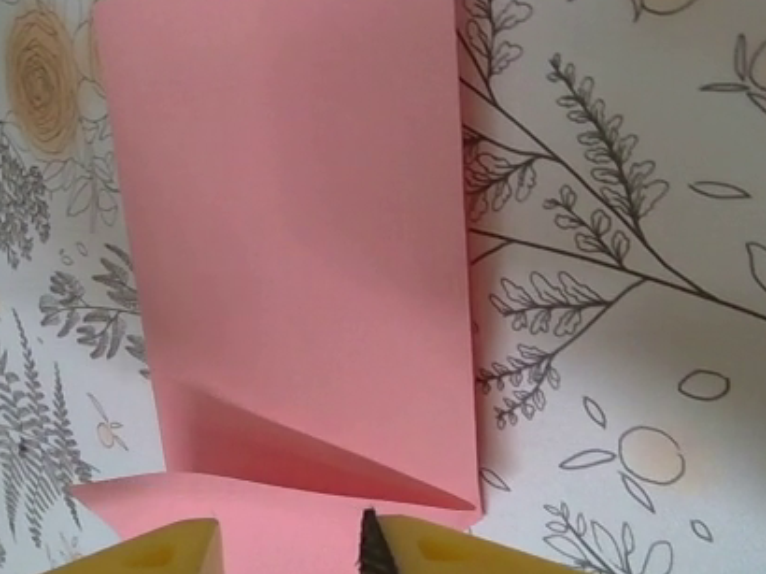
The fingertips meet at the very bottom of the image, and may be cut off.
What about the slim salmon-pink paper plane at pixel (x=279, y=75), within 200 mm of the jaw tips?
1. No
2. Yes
2
